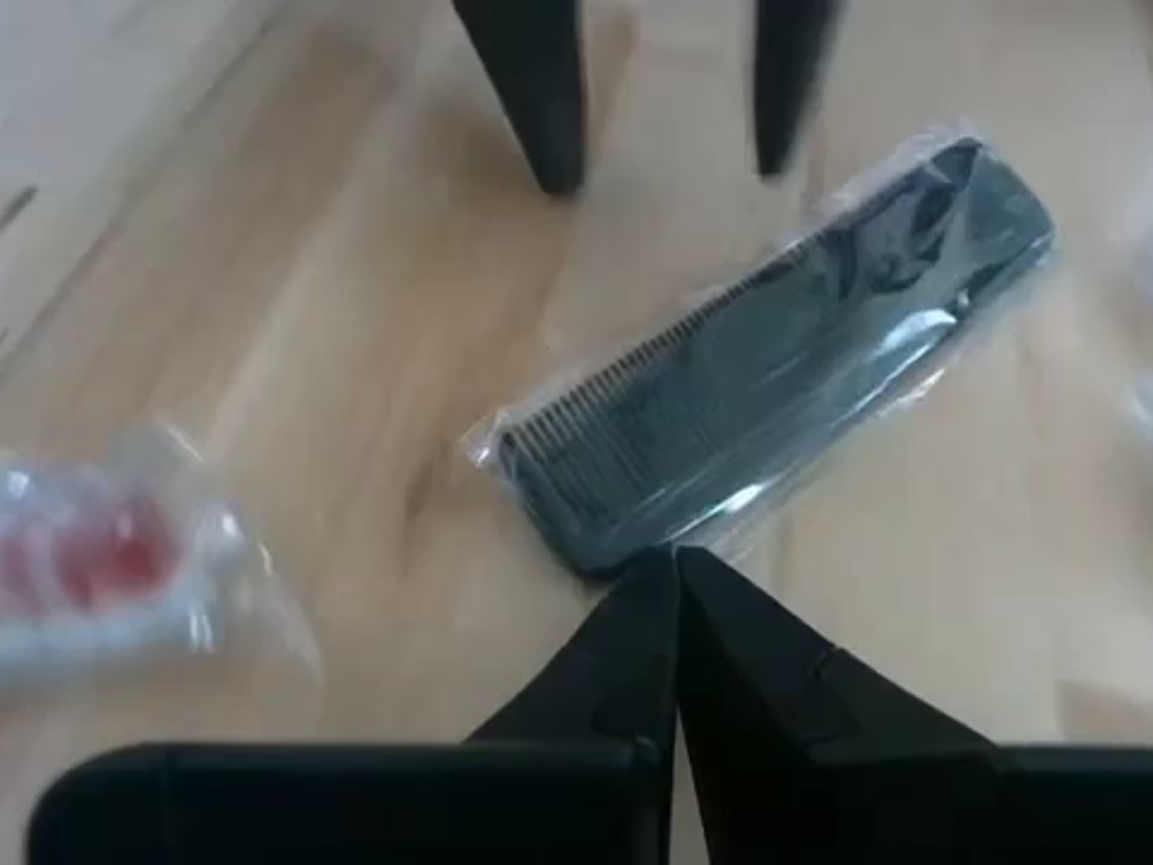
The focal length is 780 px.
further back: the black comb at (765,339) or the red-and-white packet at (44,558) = The black comb.
